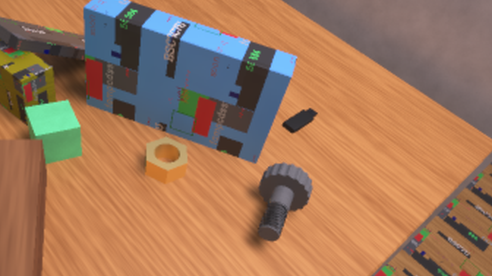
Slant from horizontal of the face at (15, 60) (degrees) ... 0
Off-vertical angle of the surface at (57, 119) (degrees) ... 90
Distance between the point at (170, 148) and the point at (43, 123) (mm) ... 118
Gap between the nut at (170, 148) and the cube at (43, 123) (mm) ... 60
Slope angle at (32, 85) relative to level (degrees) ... 89
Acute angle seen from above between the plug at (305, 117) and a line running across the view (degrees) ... 48
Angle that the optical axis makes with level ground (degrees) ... 42
